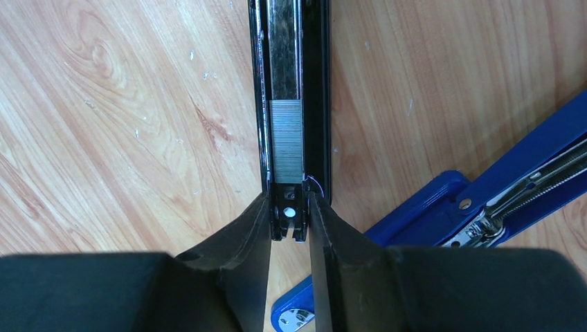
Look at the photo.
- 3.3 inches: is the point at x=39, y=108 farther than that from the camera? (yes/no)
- yes
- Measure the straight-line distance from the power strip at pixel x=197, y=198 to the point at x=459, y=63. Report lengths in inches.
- This image doesn't seem to have a power strip in it.
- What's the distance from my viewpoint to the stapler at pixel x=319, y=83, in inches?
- Maybe 4.8 inches.
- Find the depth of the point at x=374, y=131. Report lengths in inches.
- Close to 5.6 inches.
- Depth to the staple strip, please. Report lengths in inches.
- Looks like 4.8 inches.
